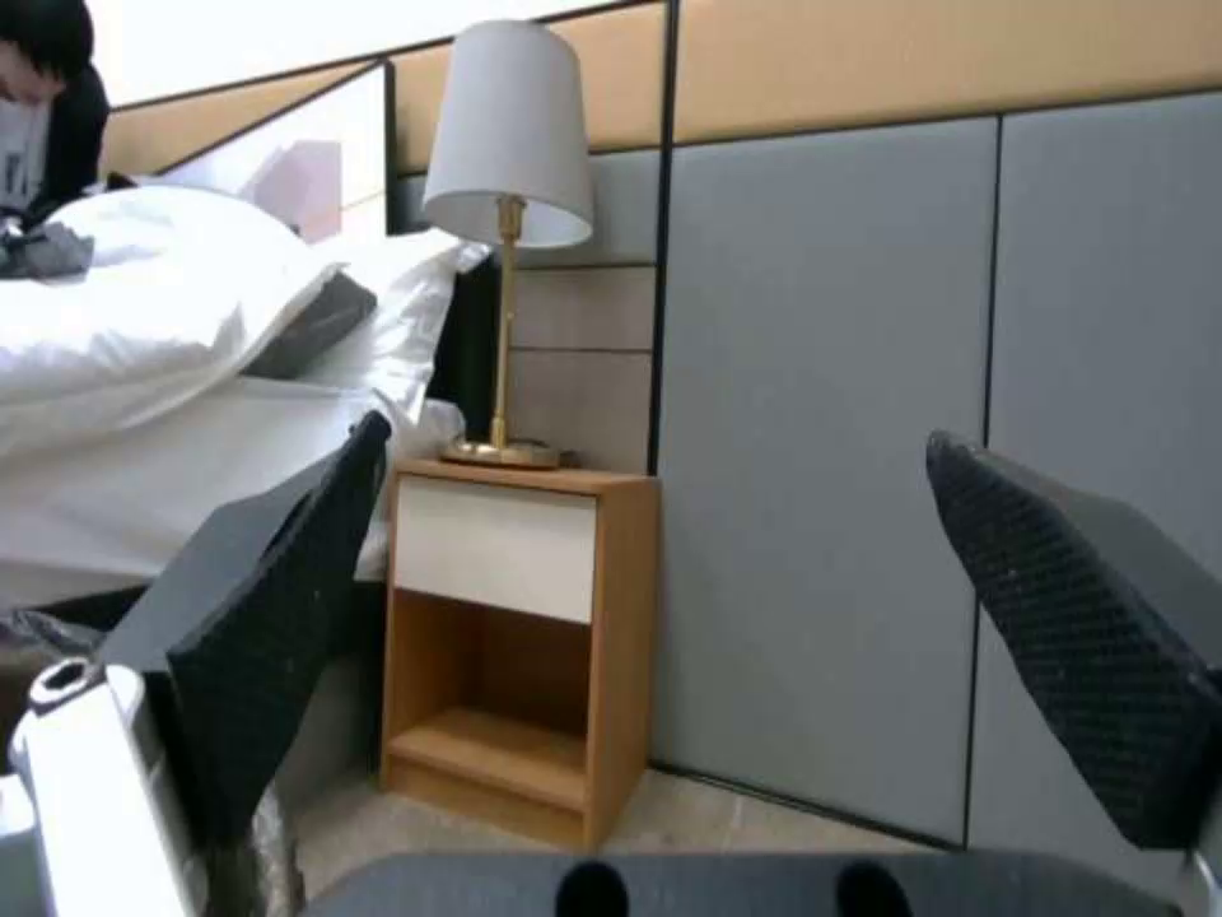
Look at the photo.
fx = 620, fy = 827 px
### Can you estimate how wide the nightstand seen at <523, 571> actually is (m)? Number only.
0.470

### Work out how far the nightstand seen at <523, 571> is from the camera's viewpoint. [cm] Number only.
95.4

